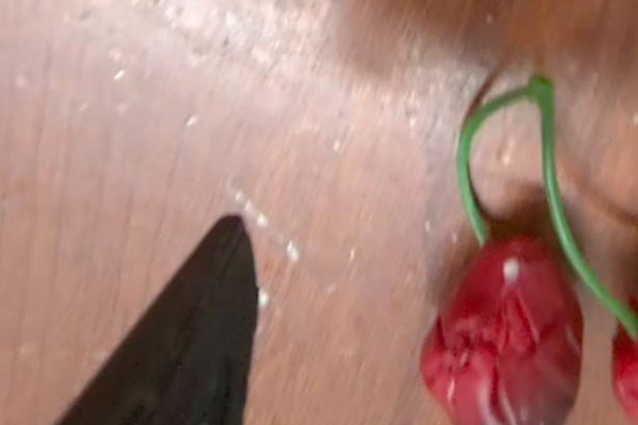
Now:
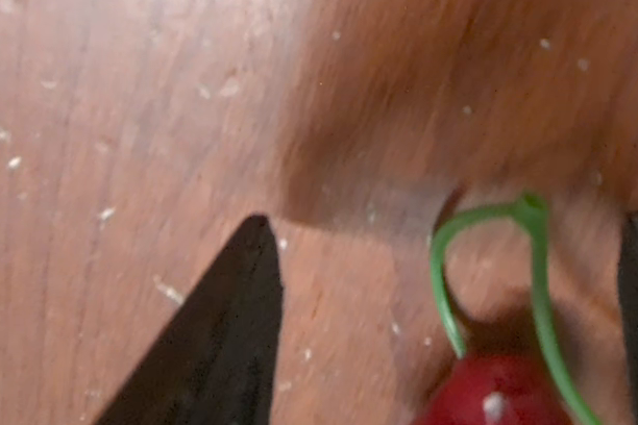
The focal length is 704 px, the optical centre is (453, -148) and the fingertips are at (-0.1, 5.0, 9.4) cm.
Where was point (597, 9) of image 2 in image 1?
out of view
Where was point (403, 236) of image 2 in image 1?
[436, 136]
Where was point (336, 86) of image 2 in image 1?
out of view
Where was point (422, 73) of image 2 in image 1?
out of view
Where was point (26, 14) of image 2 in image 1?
out of view
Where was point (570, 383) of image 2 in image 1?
[575, 262]
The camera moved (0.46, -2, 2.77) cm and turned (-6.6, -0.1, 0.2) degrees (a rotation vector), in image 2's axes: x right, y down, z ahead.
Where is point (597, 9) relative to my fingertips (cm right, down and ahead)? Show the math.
In image 1: out of view, so can't triangulate
Estimated depth ≈ 8.8 cm
Right of the camera = (x − centre x) × depth / focal length = (597 − 453) × 8.8 / 704 = 1.8 cm
Down from the camera = (y − centre y) × depth / focal length = (9 − (-148)) × 8.8 / 704 = 2.0 cm
From the fingertips = (right, down, depth) − fingertips = (1.8, 2.0, 8.8) − (-0.1, 5.0, 9.4) = (1.9, -3.0, -0.6) cm
Between the fingers? no
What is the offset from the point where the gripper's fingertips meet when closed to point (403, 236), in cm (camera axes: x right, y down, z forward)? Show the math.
In image 1: (436, 136)
Lens distortion: small
Corrected for the turn = (436, 136) rotated by (6.6, 0.1, -0.2) degrees = (439, 46)
Shift in y = 46 − 236 = -190 px
Pixels from centre = 46 − (-148) = 194 px
Depth = (focal length × move down − pixels from centre × move ahead) / shift = (704 × (-2) − 194 × 2.77) / (-190) = (-1408 − 537.38) / (-190) = -1945.38 / (-190) = 10.2 cm
Right of the camera ≈ -0.7 cm
Down from the camera ≈ 5.2 cm
From the fingertips = (right, down, depth) − fingertips = (-0.7, 5.2, 10.2) − (-0.1, 5.0, 9.4) = (-0.6, 0.2, 0.8) cm
Between the fingers? maybe
